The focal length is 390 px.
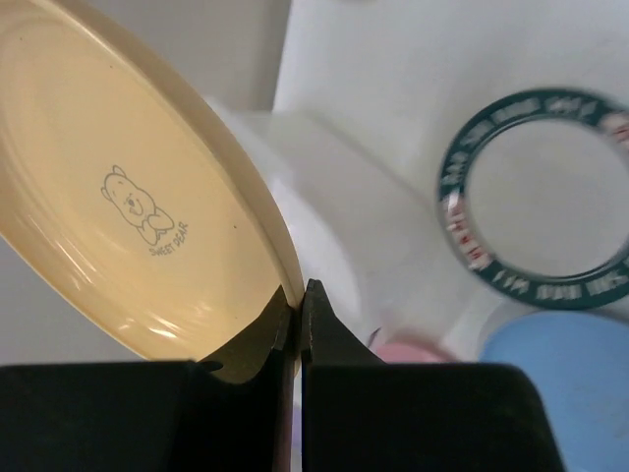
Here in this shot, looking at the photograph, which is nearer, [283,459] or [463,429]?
[463,429]

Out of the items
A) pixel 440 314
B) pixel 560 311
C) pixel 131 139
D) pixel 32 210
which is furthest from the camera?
pixel 440 314

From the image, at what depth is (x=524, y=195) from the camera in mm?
331

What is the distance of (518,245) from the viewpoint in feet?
1.14

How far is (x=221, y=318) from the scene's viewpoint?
0.618 ft

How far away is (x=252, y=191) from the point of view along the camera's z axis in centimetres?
11.4

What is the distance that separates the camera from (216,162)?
0.10 meters

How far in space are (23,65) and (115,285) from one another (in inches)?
4.54

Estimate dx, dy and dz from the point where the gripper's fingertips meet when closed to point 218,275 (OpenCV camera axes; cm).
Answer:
(-3.8, -0.3, 2.1)

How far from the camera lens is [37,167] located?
0.18 metres

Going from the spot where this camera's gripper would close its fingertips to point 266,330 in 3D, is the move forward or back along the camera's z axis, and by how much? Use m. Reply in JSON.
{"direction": "back", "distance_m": 0.055}

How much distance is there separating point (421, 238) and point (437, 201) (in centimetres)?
4.3

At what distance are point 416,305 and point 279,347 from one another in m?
0.41

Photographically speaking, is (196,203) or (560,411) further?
(560,411)

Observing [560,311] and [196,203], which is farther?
[560,311]

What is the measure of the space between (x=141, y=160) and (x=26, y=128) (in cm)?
6.4

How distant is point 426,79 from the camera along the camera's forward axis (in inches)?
14.75

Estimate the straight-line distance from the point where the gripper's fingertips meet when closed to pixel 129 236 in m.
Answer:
0.10

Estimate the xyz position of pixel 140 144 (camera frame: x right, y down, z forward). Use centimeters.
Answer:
(-6.4, -3.4, 14.0)

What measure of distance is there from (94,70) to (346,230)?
0.779ft

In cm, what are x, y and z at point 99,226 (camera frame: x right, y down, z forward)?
(-11.0, -0.6, 19.6)

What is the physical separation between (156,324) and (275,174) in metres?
0.18

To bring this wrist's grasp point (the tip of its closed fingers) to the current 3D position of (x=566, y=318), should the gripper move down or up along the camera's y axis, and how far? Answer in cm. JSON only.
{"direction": "down", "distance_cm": 4.9}

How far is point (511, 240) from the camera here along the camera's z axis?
1.152 feet

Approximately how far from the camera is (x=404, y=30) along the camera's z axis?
377mm

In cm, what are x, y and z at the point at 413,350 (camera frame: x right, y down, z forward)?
(12.2, 14.1, 49.0)

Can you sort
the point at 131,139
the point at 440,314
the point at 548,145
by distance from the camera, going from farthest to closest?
the point at 440,314
the point at 548,145
the point at 131,139
